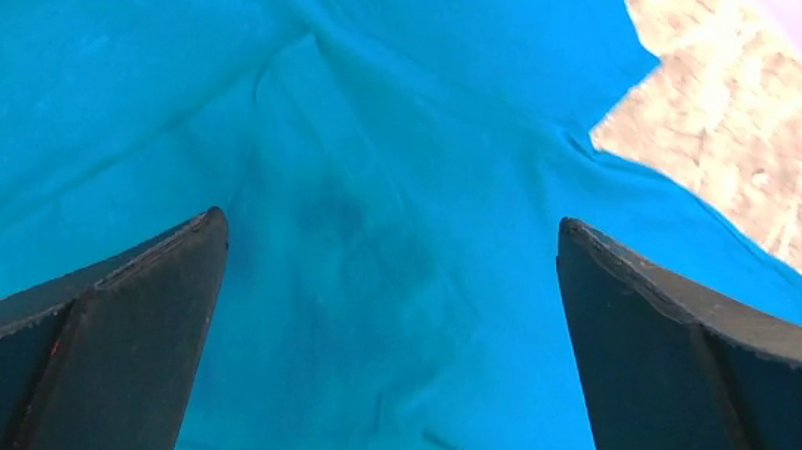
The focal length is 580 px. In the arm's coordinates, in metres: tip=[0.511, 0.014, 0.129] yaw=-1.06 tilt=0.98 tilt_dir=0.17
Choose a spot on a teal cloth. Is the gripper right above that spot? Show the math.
Teal cloth: pixel (364, 46)
Where the gripper would land: (285, 203)
Offset right in the picture ≈ 0.034 m
Offset up in the picture ≈ 0.070 m
Picture right, in the arm's axes = (cos(yaw), sin(yaw)) = (cos(-1.06), sin(-1.06)) = (0.489, -0.872)
Picture up, in the arm's axes = (-sin(yaw), cos(yaw)) = (0.872, 0.489)
Move = offset right · picture right + offset up · picture up = 0.034 · (0.489, -0.872) + 0.070 · (0.872, 0.489) = (0.078, 0.005) m
New position = tip + move = (0.511, 0.014) + (0.078, 0.005) = (0.589, 0.019) m
Length of the move = √(0.078² + 0.005²) = 0.078 m
Lined up (within 0.02 m)? 0.078 ≥ 0.02, so no
